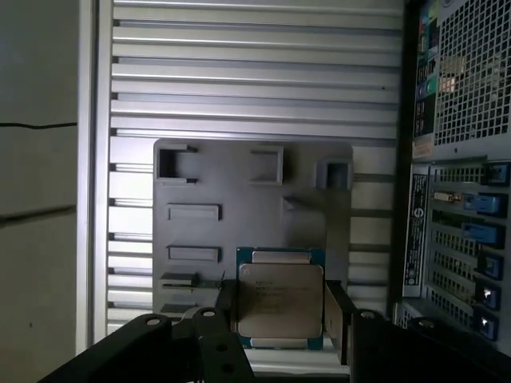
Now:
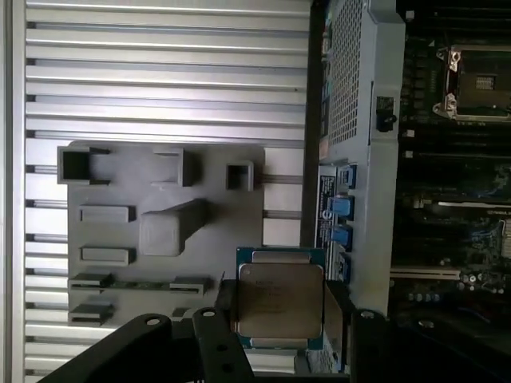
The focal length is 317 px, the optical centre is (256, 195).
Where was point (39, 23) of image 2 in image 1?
[127, 21]
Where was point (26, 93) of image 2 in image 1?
[111, 91]
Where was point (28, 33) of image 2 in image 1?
[115, 31]
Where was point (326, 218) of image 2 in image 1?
[418, 216]
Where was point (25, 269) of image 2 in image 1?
[108, 268]
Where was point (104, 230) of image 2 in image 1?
[191, 229]
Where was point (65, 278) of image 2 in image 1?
[150, 278]
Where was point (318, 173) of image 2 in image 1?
[411, 172]
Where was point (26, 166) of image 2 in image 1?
[110, 164]
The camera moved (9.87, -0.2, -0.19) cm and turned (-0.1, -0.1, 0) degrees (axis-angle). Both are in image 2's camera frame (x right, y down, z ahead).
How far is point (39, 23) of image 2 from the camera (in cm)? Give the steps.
In image 1: (127, 21)
Lens distortion: small
Without the rotation = (127, 21) rotated by (0.1, 0.1, 0) degrees = (128, 20)
Parallax in x = 128 − 39 = 89 px
Pixels from centre = 128 − 256 = -128 px
Depth = (focal length × move right − pixels from centre × move ahead) / parallax = (317 × 9.87 − (-128) × (-0.19)) / 89 = (3128.79 − 24.32) / 89 = 3104.47 / 89 = 34.9 cm
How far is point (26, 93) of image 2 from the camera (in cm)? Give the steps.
In image 1: (111, 91)
Lens distortion: small
Without the rotation = (111, 91) rotated by (0.1, 0.1, 0) degrees = (112, 90)
Parallax in x = 112 − 26 = 86 px
Pixels from centre = 112 − 256 = -144 px
Depth = (focal length × move right − pixels from centre × move ahead) / parallax = (317 × 9.87 − (-144) × (-0.19)) / 86 = (3128.79 − 27.36) / 86 = 3101.43 / 86 = 36.1 cm
